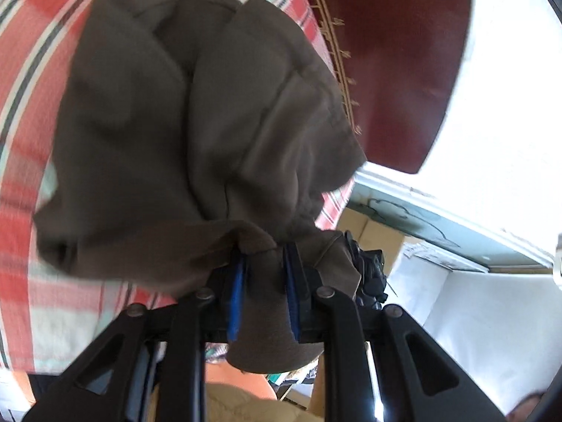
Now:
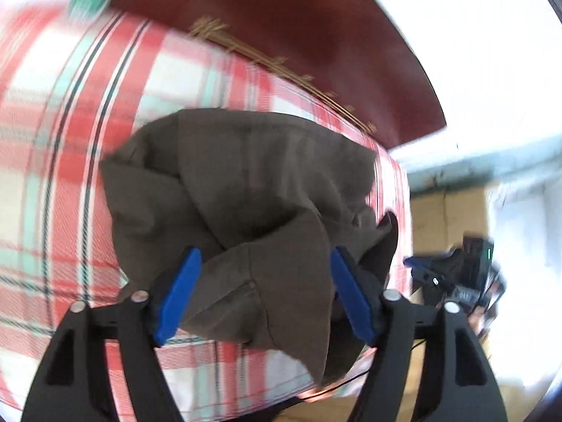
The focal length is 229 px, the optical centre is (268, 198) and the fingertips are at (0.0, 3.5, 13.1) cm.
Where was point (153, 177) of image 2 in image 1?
[157, 53]
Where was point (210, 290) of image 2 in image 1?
[180, 240]
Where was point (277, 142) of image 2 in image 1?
[310, 99]
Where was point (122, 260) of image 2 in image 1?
[60, 154]
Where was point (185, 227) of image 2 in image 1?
[158, 138]
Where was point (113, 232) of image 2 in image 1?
[61, 105]
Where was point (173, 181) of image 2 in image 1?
[178, 72]
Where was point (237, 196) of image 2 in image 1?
[246, 133]
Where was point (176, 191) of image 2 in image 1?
[176, 88]
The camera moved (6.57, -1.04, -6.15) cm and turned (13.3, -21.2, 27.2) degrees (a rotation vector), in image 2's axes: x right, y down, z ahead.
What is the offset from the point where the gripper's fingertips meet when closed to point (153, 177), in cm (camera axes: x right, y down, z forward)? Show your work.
Match in image 1: (157, 53)
Lens distortion: too large to triangulate
Estimated depth ≈ 21.0 cm
Right of the camera ≈ -11.6 cm
Down from the camera ≈ -2.1 cm
From the fingertips = (right, down, depth) − fingertips = (-11.6, -2.1, 21.0) − (0.0, 3.5, 13.1) = (-11.6, -5.6, 7.9) cm
Between the fingers? no
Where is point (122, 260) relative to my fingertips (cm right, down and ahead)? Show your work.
Match in image 1: (60, 154)
Lens distortion: too large to triangulate
Estimated depth ≈ 19.4 cm
Right of the camera ≈ -14.9 cm
Down from the camera ≈ 6.3 cm
From the fingertips = (right, down, depth) − fingertips = (-14.9, 6.3, 19.4) − (0.0, 3.5, 13.1) = (-14.9, 2.8, 6.3) cm
Between the fingers? no
